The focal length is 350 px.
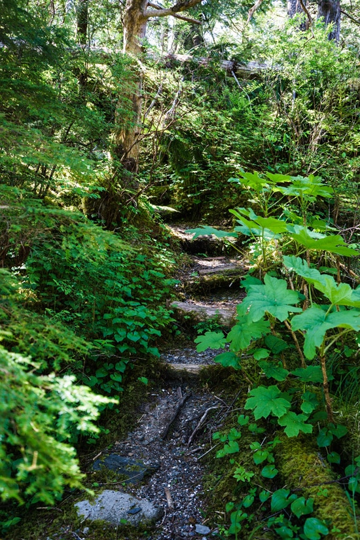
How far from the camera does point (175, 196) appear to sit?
729 centimetres

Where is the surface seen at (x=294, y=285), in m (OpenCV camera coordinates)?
(1.20, 0.16, 3.66)

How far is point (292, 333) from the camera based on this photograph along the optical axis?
222cm

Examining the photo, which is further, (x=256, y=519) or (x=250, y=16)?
(x=250, y=16)

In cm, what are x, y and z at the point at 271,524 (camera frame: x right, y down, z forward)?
(50, 140, 192)

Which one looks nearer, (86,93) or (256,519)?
(256,519)

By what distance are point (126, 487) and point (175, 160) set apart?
6.12m

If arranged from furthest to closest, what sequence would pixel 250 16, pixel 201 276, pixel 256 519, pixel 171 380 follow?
pixel 250 16
pixel 201 276
pixel 171 380
pixel 256 519

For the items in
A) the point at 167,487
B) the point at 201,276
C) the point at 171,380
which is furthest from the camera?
the point at 201,276

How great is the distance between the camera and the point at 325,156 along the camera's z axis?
536 cm

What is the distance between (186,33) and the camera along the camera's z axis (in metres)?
9.73

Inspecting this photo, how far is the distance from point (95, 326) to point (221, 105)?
5335 mm

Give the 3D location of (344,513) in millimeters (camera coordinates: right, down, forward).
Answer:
(824, 1219, 1747)

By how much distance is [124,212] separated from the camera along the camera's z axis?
17.1 ft

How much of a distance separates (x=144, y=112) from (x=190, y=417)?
15.0ft

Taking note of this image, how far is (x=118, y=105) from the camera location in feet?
15.1

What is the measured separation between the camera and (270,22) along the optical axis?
686cm

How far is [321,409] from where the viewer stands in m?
2.35

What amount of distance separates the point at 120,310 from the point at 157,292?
100 centimetres

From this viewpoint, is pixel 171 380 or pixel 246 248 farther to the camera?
pixel 246 248

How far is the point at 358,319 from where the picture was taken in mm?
1653

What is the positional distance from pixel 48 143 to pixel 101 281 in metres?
1.90

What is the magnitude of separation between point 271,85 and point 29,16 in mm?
4730
